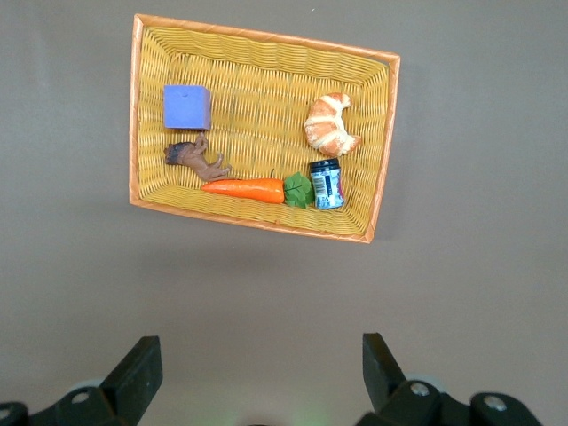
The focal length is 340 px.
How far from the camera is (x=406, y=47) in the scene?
1.823 ft

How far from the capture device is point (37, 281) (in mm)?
634

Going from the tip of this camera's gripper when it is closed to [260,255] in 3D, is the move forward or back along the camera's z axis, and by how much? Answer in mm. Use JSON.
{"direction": "forward", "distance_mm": 454}

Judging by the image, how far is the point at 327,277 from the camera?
622mm

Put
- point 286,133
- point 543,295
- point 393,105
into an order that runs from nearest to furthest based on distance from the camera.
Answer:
point 393,105 → point 286,133 → point 543,295

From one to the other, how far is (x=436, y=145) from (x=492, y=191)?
0.419 feet

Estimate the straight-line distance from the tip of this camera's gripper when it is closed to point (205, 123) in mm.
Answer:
437

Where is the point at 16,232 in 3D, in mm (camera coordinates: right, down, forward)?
(-491, 32, 619)

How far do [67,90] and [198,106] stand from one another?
250 mm

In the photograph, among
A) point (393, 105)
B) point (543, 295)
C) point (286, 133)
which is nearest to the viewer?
point (393, 105)

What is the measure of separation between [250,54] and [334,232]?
311mm

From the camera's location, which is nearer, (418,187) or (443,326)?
(418,187)

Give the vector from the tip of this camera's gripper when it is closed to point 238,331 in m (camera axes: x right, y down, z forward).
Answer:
(-0.079, 0.159, 0.478)

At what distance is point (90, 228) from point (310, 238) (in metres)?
0.40

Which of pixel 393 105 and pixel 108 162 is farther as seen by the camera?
pixel 108 162

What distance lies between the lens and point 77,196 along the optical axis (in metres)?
0.61

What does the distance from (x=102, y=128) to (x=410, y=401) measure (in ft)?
2.08

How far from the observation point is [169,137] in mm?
582

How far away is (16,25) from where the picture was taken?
0.56 m

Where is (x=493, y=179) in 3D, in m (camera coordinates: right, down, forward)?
(0.358, -0.060, 0.587)

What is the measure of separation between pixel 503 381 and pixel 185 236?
65.8 cm

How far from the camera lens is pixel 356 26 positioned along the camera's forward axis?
0.55 metres

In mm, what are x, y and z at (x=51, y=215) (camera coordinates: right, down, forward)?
(-423, 1, 613)

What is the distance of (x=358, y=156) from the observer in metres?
0.58

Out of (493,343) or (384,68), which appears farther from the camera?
(493,343)

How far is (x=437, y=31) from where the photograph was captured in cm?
55.0

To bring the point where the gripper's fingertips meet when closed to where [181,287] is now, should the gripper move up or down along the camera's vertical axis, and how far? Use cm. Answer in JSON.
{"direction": "down", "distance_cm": 7.4}
